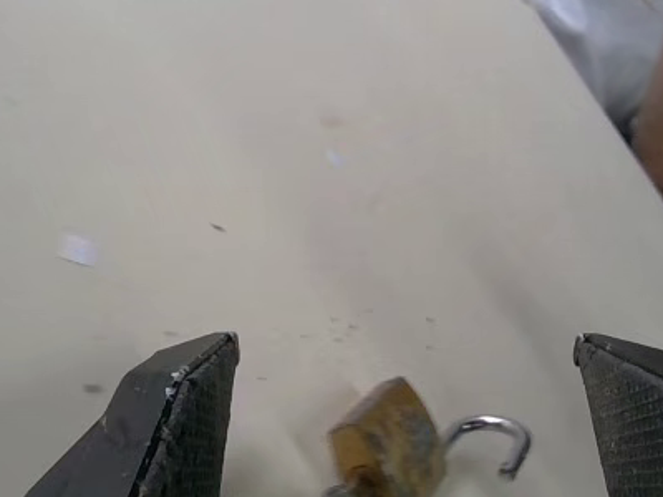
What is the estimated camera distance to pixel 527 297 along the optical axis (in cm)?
23.6

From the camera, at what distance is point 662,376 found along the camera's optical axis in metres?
0.076

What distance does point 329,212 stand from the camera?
0.581 ft

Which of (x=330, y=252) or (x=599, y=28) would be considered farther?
(x=599, y=28)

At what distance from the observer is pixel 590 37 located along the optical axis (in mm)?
866

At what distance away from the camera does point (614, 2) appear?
878 millimetres

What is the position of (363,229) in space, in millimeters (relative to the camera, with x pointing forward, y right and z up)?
(184, 9, 5)

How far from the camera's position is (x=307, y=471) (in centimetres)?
11.9

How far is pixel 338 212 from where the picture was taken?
0.591ft

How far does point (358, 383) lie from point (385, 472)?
0.096 ft

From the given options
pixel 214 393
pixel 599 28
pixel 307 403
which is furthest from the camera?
pixel 599 28

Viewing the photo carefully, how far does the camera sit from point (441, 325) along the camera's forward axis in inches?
7.23

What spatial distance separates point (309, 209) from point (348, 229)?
0.014m

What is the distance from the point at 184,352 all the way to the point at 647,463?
2.53 inches

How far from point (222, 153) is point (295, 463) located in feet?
0.252

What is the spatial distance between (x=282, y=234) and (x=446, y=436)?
6.3 cm

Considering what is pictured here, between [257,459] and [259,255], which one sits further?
[259,255]

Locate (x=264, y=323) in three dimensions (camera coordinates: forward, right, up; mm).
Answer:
(135, -14, -16)

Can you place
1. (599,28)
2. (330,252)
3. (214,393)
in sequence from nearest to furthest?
(214,393)
(330,252)
(599,28)

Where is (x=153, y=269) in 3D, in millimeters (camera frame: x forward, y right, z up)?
(124, -33, -4)

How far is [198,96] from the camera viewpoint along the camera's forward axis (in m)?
0.165

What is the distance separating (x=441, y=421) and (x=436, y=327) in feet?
0.102
